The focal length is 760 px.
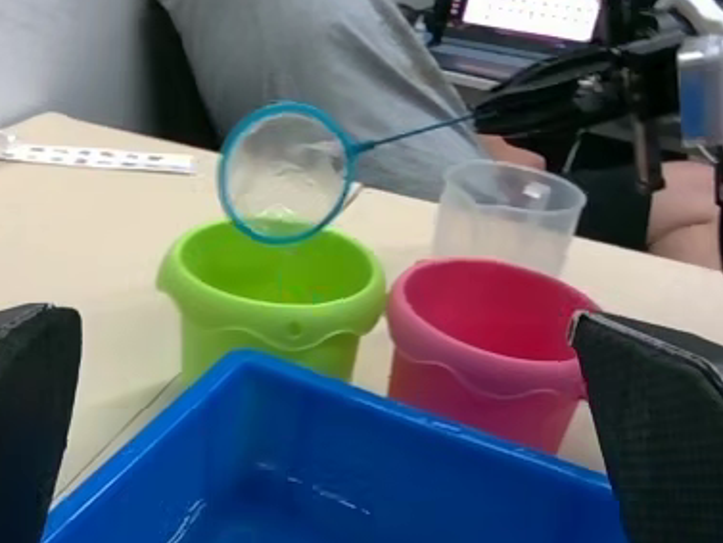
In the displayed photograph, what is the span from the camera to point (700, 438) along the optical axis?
0.071 m

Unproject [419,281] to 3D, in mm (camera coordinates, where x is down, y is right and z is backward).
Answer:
(5, 27, -378)

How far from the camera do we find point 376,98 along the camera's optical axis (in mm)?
910

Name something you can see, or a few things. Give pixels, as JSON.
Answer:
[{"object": "clear cup", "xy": [505, 215]}]

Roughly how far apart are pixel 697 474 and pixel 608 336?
0.90 inches

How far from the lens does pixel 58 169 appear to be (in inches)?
26.97

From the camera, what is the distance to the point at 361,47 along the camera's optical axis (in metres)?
0.900

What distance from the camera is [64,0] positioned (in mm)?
813

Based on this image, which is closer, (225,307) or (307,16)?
(225,307)

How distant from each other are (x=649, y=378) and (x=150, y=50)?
0.995 metres

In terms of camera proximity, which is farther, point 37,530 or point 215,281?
point 215,281

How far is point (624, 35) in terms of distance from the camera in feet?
1.287

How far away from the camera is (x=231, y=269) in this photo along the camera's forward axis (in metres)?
0.409

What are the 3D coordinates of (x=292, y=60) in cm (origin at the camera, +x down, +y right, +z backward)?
(-25.0, -8.5, -89.2)

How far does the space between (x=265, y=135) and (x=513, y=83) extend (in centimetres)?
13.3

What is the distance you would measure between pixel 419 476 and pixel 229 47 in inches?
28.64

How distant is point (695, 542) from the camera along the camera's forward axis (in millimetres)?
74

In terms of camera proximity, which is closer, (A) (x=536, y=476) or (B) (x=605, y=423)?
(B) (x=605, y=423)
